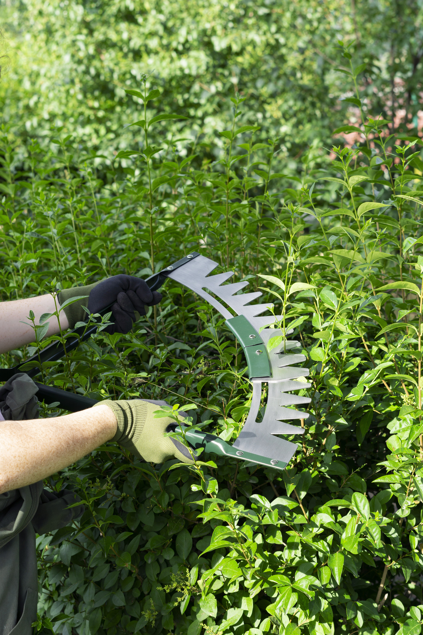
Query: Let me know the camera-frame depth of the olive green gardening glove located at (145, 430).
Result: Maybe 90.3cm.
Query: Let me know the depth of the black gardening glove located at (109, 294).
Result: Maybe 111.7cm.
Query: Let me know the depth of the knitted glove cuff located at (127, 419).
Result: Maybe 91.1cm.
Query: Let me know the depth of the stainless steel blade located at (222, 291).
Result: Maybe 105.9cm.
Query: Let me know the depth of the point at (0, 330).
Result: Maybe 111.3cm.
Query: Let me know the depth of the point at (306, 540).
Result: Maybe 86.6cm.
